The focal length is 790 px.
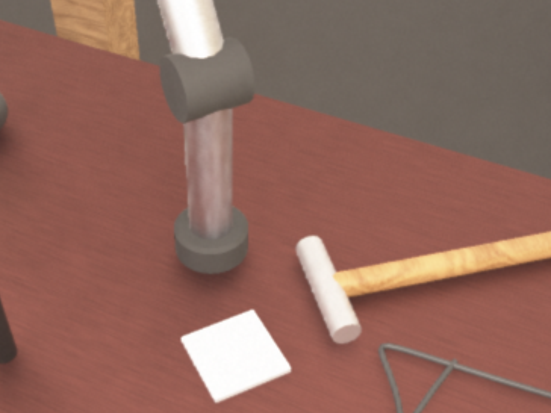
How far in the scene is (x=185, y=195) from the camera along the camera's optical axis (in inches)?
33.12

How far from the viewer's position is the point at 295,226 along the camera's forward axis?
2.672ft

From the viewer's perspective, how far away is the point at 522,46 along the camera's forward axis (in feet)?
8.067

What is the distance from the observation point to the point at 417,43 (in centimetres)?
245.6

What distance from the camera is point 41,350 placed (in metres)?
0.689

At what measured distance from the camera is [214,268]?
753 millimetres

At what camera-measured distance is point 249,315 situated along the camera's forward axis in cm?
72.1

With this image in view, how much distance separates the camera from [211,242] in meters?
0.744

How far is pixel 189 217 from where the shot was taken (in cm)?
74.4

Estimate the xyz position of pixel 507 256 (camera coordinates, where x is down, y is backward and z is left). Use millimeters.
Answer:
(48, -766, -220)
